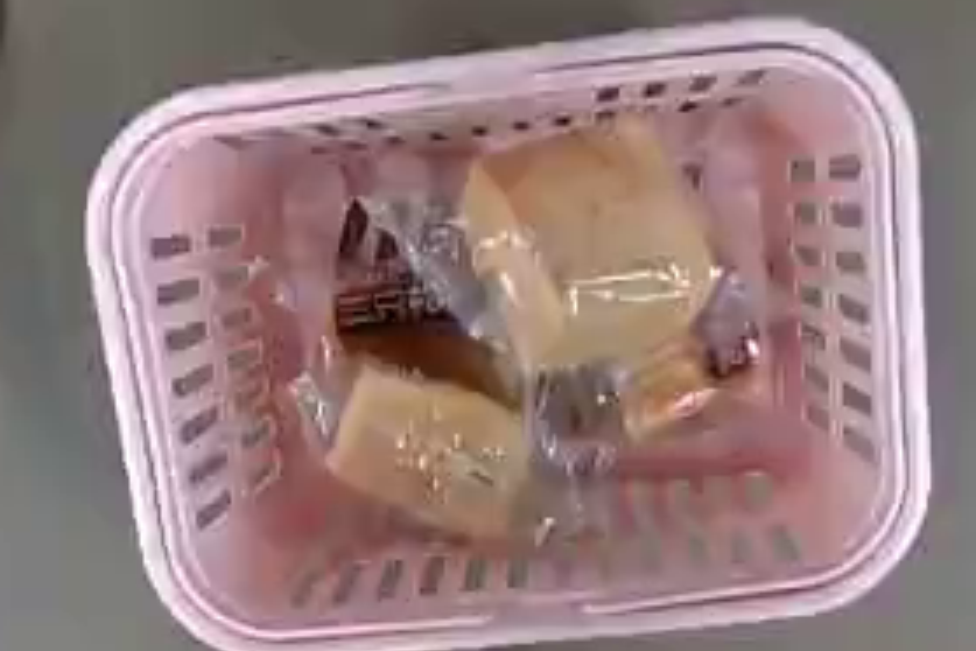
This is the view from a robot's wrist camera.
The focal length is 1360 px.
Q1. Measured side to side, is the basket larger than 19 inches? (Y/N)
A1. N.

Q2. From the camera, how far is the basket? No need to be exact.
A2. 19 inches.

